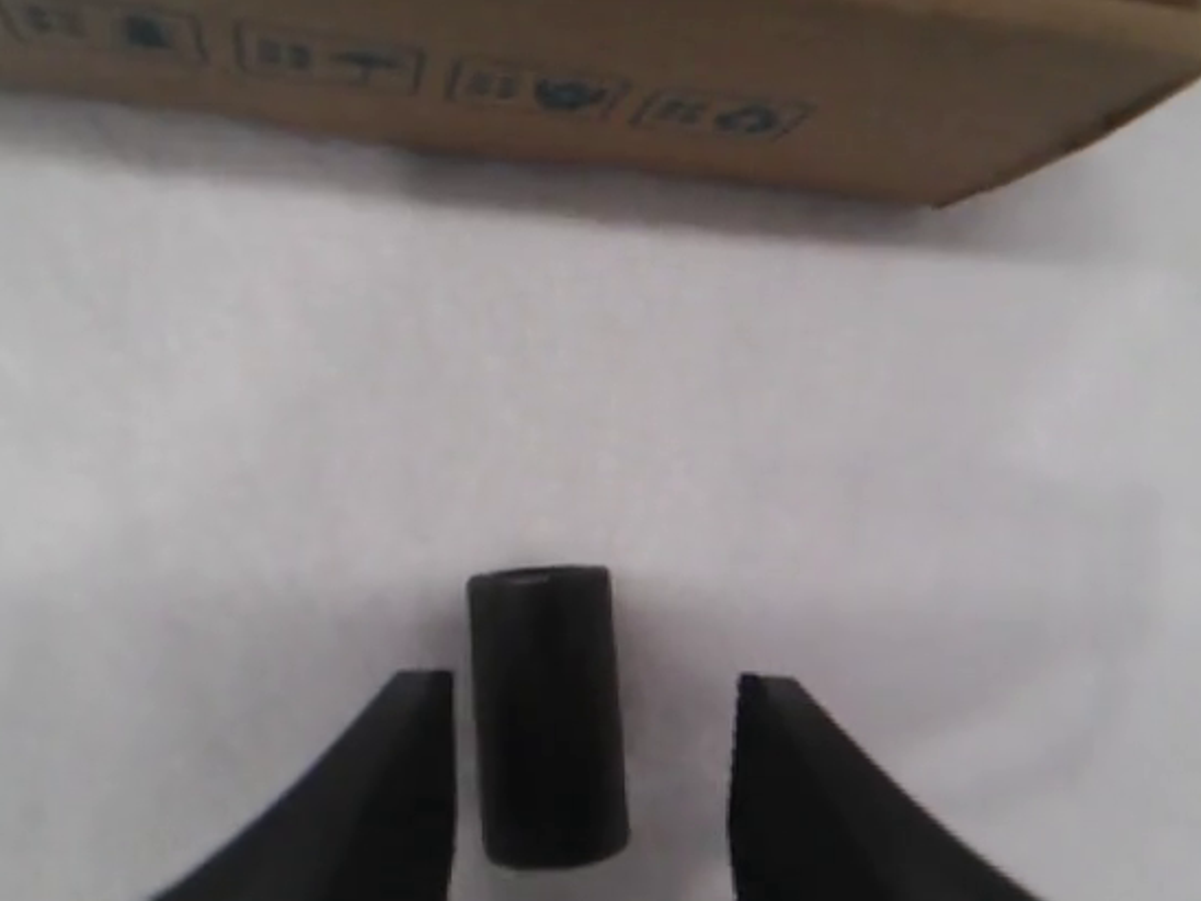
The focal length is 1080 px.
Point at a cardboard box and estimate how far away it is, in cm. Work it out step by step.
Position in the image: (912, 95)
Edge pixels: (88, 95), (1169, 95)
Span in pixels = 1169 - 88 = 1081 px
Actual span: about 11.4 cm
Depth = focal length * actual span / span in pixels = 1080 * 11.4 / 1081 = 11.4 cm
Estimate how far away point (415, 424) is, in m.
0.134
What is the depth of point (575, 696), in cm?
12.3
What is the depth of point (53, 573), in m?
0.124
